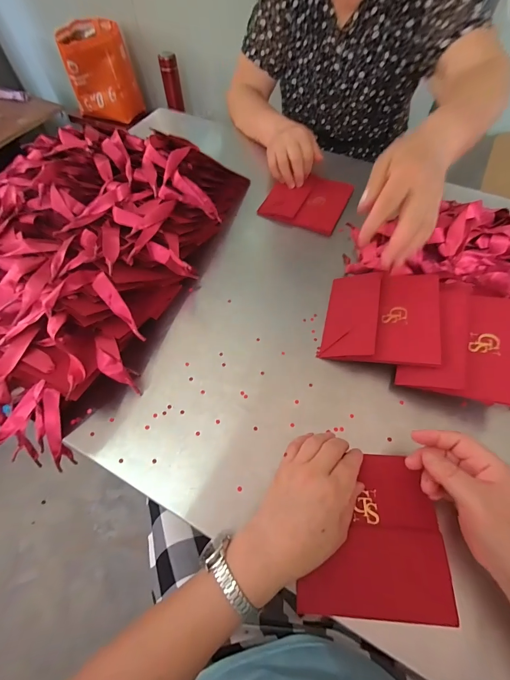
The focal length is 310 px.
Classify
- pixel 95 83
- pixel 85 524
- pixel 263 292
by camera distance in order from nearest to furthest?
pixel 263 292 < pixel 85 524 < pixel 95 83

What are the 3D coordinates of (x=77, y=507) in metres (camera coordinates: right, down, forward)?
(-0.592, 0.559, 1.029)

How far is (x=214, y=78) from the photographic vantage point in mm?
1219

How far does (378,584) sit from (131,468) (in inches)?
10.69

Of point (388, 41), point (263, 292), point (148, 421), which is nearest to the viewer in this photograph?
point (148, 421)

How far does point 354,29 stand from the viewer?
611 millimetres

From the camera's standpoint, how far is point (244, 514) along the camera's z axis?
319mm

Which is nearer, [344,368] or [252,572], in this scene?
[252,572]

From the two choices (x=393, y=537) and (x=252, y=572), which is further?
(x=393, y=537)

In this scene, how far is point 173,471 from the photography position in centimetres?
34.0

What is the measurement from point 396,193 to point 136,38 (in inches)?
60.28

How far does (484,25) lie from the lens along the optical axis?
462 mm

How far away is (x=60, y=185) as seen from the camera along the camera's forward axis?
1.473 ft

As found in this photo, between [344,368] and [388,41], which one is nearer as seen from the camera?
[344,368]

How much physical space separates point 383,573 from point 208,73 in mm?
1601

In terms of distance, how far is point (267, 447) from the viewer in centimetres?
35.5

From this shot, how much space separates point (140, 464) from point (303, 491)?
0.183 metres

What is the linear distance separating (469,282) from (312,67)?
0.608 m

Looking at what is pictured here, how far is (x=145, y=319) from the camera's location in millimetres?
423

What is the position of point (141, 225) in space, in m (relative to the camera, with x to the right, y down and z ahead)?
(-0.154, -0.156, 0.419)

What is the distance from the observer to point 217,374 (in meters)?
0.400

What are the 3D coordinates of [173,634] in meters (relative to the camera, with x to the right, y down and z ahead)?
(-0.064, 0.231, 0.242)

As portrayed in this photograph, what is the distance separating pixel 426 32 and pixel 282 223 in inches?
15.66
